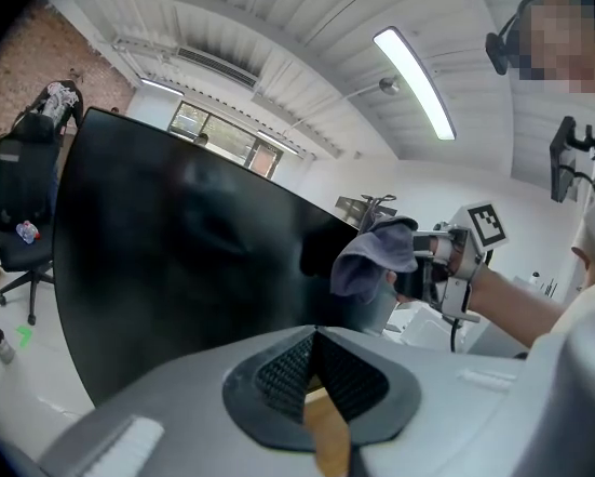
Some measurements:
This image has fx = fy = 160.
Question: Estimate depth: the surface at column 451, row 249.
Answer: about 0.151 m

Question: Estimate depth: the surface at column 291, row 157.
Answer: about 5.059 m

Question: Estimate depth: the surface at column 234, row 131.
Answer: about 4.379 m

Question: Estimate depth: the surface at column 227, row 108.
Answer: about 3.767 m

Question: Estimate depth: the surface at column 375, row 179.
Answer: about 2.771 m

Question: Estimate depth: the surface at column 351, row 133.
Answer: about 2.819 m

